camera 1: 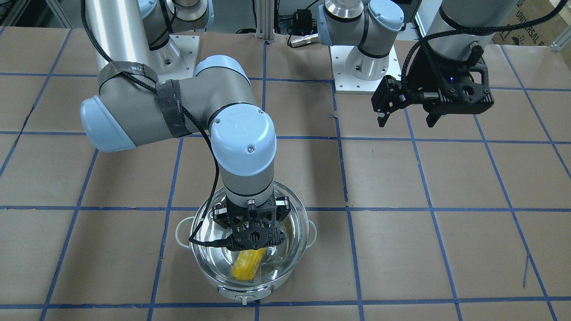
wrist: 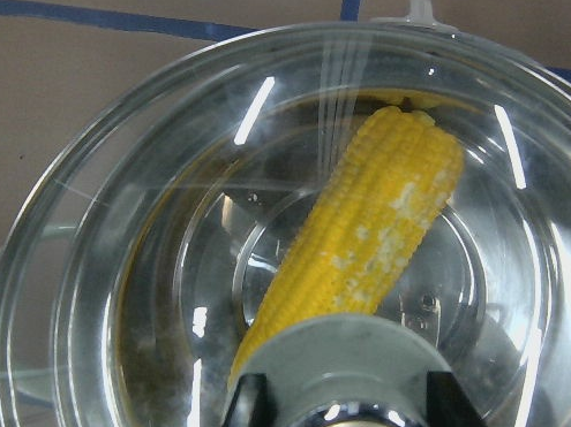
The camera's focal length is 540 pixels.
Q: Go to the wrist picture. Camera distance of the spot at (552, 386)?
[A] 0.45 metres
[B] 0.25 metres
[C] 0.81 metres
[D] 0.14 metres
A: [B] 0.25 metres
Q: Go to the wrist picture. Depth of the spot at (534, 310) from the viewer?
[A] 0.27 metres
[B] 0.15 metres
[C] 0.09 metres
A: [A] 0.27 metres
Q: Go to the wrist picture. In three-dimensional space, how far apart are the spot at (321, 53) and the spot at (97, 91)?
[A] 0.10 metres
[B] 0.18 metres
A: [B] 0.18 metres
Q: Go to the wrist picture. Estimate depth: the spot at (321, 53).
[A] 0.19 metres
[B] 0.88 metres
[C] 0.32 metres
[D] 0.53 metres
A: [A] 0.19 metres
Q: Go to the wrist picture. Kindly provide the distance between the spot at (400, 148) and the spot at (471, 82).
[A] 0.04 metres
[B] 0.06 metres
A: [A] 0.04 metres
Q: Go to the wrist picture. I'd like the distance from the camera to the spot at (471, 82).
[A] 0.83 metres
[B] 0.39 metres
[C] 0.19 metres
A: [C] 0.19 metres
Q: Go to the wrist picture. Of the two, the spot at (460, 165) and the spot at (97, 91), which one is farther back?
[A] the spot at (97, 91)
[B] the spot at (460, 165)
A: [A] the spot at (97, 91)
